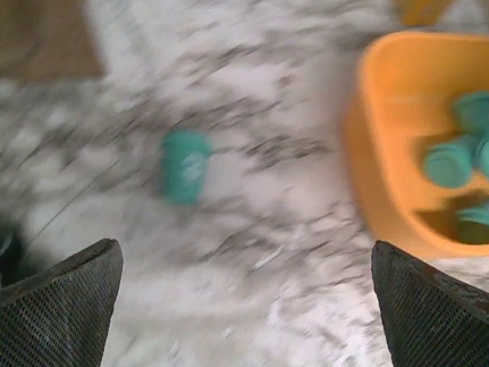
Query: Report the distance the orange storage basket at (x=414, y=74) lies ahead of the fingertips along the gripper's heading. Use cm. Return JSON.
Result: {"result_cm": 21.7}
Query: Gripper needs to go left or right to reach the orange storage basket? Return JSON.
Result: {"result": "right"}
